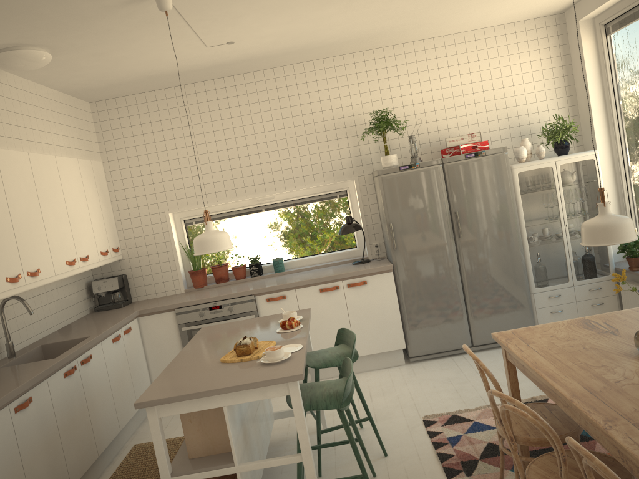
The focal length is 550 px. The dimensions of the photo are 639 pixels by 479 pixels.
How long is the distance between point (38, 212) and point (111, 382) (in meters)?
1.36

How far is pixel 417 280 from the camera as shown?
192 inches

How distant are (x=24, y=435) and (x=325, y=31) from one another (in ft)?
11.3

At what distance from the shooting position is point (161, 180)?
5.35 m

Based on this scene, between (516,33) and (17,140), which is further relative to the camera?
(516,33)

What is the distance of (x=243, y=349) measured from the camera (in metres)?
2.93

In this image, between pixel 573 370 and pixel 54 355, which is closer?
pixel 573 370

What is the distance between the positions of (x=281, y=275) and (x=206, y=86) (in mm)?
1947

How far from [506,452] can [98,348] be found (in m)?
2.89

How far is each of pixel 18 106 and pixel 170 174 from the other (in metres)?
1.58

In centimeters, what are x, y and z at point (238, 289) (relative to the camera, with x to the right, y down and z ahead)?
(-73, 49, 499)

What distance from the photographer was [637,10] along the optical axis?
14.4 ft

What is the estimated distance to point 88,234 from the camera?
15.5ft

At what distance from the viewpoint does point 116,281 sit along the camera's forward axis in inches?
205

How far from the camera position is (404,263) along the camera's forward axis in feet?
16.0

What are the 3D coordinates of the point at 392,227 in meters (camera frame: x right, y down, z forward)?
(0.64, -0.07, 4.82)

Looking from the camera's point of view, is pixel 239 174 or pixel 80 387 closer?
pixel 80 387

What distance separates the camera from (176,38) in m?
3.87

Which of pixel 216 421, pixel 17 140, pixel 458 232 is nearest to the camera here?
pixel 216 421

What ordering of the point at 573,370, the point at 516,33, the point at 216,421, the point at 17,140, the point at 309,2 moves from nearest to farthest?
the point at 573,370
the point at 216,421
the point at 309,2
the point at 17,140
the point at 516,33

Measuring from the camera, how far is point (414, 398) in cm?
420

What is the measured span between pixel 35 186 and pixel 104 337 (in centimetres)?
121

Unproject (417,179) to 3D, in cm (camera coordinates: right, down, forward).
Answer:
(85, -49, 481)
